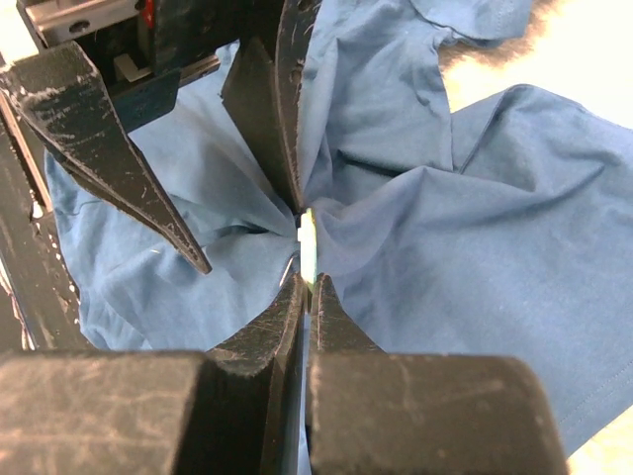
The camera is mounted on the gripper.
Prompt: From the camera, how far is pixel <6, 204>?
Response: 410 millimetres

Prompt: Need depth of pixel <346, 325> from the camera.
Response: 94 millimetres

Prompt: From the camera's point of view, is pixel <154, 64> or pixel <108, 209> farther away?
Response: pixel <108, 209>

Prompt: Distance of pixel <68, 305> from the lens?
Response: 367 millimetres

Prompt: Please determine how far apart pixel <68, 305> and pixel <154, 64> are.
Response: 315 millimetres

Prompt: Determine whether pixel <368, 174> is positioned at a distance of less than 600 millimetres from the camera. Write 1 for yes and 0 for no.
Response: 1

